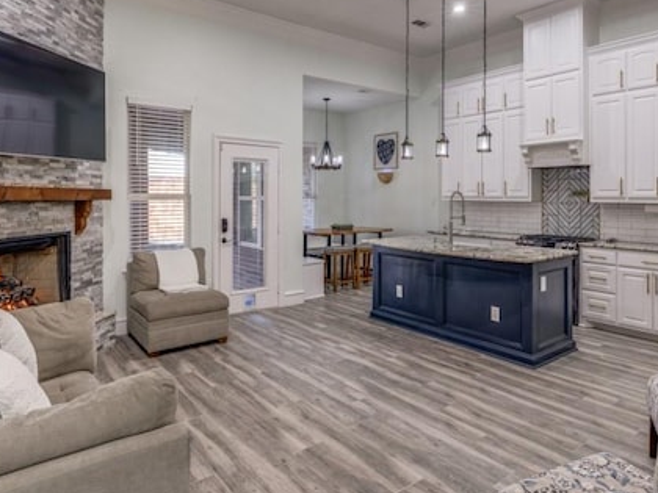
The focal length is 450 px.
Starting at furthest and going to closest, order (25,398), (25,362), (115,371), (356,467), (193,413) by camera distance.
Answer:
(115,371) → (193,413) → (356,467) → (25,362) → (25,398)

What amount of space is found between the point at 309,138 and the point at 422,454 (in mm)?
6876

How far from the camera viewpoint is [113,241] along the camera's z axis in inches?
178

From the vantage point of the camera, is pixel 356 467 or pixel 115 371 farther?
pixel 115 371

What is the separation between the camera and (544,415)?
315 cm

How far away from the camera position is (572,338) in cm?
450

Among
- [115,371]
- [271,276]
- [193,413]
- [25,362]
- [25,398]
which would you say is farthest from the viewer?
[271,276]

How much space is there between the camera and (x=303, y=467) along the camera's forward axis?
100 inches

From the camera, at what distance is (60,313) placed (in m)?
2.52

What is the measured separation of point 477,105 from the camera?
6076 mm

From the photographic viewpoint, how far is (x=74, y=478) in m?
1.29

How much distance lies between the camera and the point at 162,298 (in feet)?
13.7

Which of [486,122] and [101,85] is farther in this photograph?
[486,122]

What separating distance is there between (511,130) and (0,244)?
561cm

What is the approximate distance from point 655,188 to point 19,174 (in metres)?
5.88

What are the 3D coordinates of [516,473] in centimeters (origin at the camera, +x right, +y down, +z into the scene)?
(97, 117, 251)

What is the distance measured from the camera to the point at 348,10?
5227 millimetres

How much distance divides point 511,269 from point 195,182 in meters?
3.41

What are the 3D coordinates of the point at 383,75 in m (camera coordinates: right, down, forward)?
(0.85, -2.71, 6.86)

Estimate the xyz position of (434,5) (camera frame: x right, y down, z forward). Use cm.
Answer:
(125, -287, 509)

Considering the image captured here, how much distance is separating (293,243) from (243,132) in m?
1.60

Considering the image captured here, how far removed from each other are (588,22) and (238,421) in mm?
5443

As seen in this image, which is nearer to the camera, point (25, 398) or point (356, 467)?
point (25, 398)
